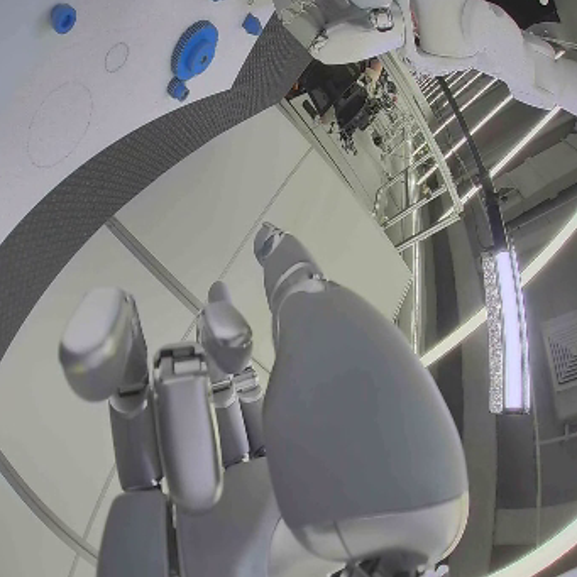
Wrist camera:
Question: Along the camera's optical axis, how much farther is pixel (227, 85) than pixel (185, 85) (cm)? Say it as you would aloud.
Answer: nine centimetres

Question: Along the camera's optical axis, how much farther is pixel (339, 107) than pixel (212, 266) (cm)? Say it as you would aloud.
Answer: fifty-eight centimetres

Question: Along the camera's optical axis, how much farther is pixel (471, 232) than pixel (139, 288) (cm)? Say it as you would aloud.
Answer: one hundred fifty-six centimetres

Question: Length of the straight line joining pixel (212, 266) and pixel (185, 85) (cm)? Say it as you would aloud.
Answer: eighty-three centimetres

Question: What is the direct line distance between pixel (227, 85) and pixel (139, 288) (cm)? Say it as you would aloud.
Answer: seventy-seven centimetres

